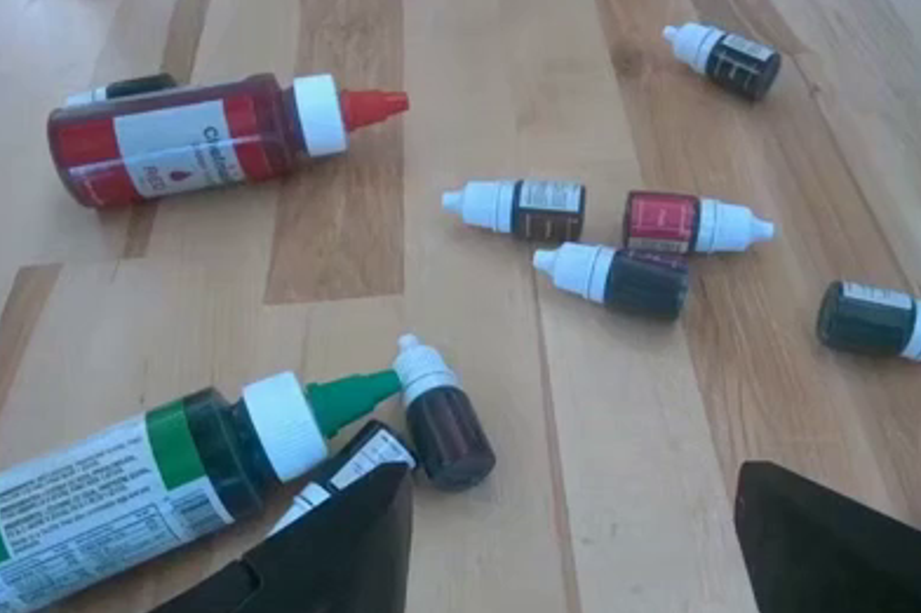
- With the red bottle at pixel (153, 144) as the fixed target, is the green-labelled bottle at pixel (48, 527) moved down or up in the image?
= up
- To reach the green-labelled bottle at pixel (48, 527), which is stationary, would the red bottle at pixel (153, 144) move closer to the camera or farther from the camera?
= closer
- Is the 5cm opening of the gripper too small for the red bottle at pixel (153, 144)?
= no
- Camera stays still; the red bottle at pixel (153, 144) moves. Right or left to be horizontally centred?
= right
